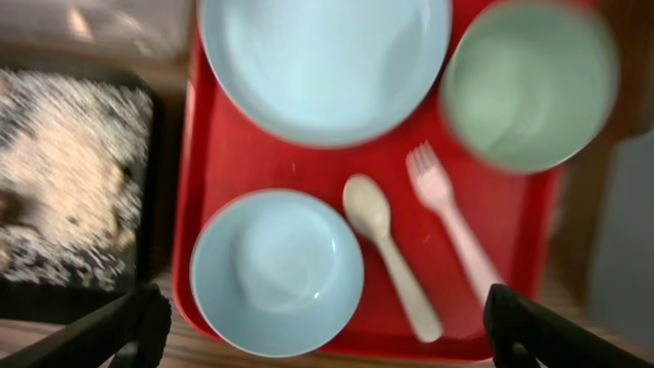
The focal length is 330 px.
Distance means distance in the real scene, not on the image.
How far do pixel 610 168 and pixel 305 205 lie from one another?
27.1 centimetres

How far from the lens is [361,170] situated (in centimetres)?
27.2

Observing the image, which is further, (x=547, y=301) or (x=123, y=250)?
(x=547, y=301)

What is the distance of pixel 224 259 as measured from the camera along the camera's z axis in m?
0.262

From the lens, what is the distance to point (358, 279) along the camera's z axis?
24.2 cm

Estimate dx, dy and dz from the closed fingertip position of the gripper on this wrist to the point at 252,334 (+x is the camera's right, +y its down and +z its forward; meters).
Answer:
(-0.055, 0.078, 0.152)

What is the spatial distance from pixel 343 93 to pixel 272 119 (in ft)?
0.199

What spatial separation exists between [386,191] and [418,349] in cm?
13.6

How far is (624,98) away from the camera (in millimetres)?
286

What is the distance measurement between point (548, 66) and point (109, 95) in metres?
0.348

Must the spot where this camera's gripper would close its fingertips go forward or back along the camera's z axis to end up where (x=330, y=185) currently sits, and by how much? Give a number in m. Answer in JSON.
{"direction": "forward", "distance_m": 0.176}

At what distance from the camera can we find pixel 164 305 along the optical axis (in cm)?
9.4

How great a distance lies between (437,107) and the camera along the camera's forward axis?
0.272 meters

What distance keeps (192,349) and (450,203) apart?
0.811 feet

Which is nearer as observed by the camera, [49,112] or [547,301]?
[49,112]

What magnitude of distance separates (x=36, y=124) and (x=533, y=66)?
0.398 meters

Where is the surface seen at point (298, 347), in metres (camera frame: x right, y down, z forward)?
(-0.021, 0.116, 0.236)

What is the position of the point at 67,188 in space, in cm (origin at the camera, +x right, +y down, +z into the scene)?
(-20.2, 0.3, 25.5)

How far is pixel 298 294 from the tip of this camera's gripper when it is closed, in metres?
0.189

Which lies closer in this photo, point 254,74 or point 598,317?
point 254,74

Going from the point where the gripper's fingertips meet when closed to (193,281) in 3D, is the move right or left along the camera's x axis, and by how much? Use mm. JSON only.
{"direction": "left", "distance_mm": 91}

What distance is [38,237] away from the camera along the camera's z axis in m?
0.258

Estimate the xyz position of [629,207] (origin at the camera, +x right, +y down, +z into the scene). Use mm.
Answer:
(251, 18, 272)

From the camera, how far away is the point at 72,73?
25.0 centimetres

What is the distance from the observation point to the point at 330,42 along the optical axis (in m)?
0.262
